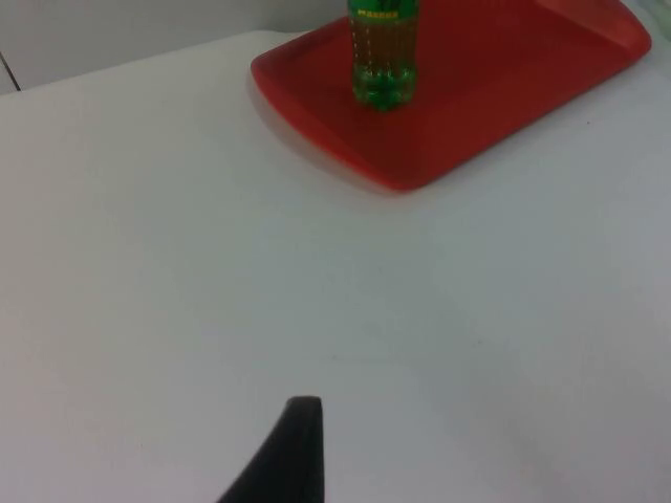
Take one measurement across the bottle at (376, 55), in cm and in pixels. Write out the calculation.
Physical size ≈ 5.7 cm
Endpoints: (353, 55), (414, 55)
Size in the image = 414 - 353 = 61 px
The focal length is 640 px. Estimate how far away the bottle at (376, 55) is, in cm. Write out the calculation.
Distance = focal length × physical size / size in the image = 640 × 5.7 / 61 = 59.8 cm
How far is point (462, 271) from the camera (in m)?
0.501
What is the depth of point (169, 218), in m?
0.558
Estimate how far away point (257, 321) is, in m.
0.482
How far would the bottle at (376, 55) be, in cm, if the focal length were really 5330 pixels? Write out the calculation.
Distance = focal length × physical size / size in the image = 5330 × 5.7 / 61 = 498.0 cm
